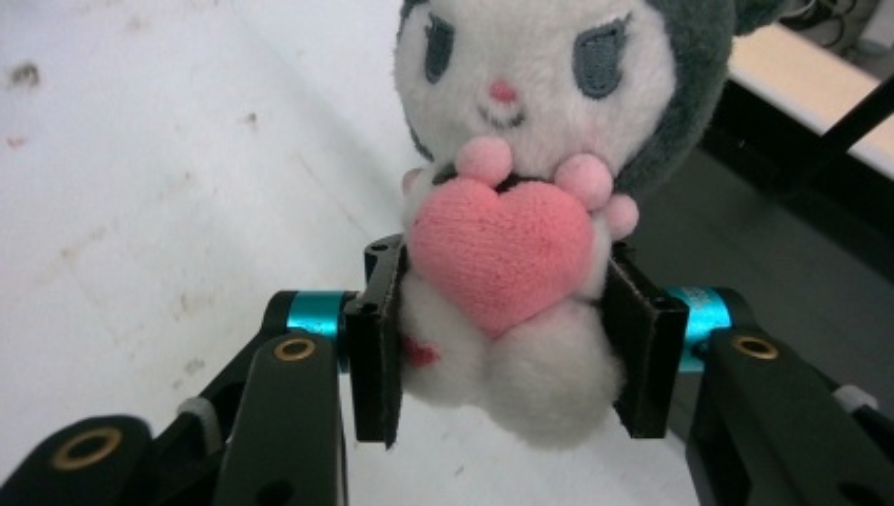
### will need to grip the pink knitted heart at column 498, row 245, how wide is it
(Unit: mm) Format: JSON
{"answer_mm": 29}

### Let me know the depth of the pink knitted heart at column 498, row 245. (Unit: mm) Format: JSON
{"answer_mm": 74}

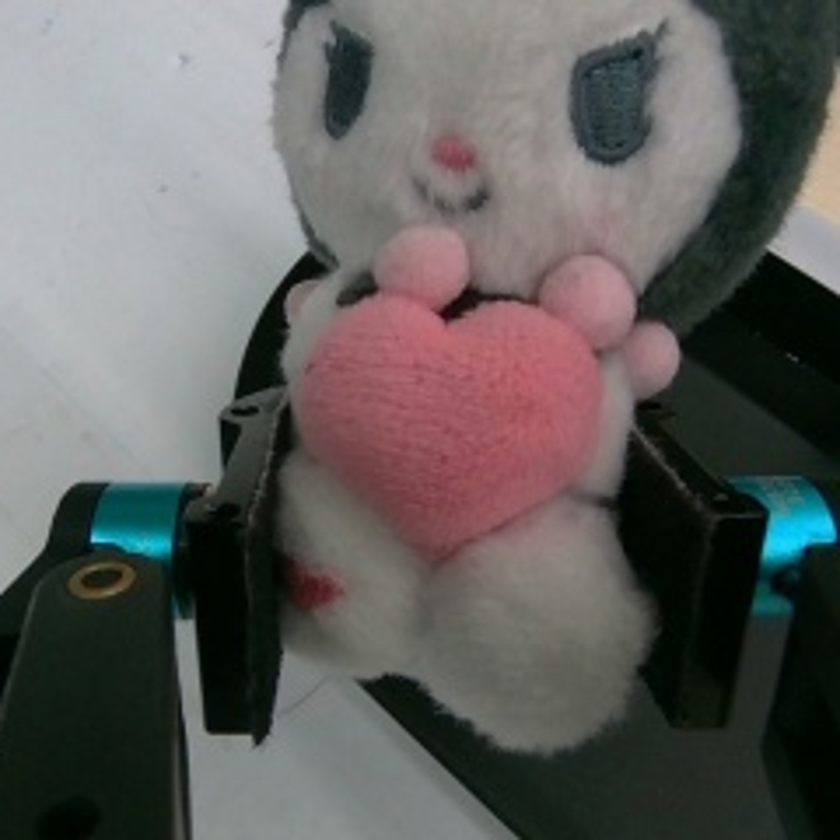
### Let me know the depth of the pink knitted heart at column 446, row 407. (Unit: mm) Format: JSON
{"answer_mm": 72}

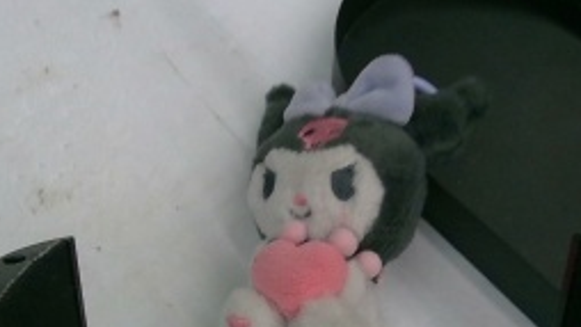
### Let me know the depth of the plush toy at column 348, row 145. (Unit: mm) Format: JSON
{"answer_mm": 165}

